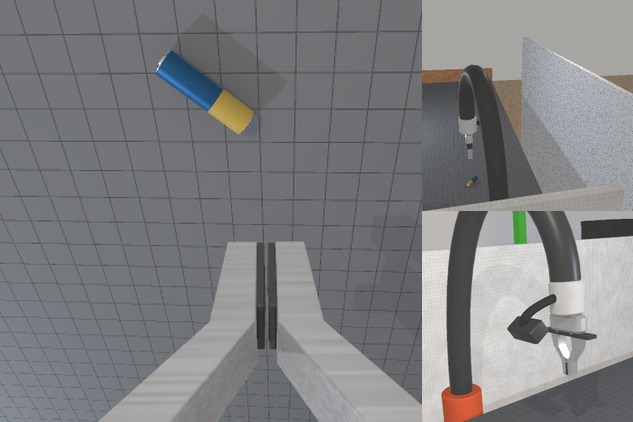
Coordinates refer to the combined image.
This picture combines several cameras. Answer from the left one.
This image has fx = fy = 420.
(1) Left or right of the claw is the battery?
Solution: Left.
(2) Would the battery remain out ahead of the end effector after it moves 3 inches forward? Reply YES or NO.
Solution: YES.
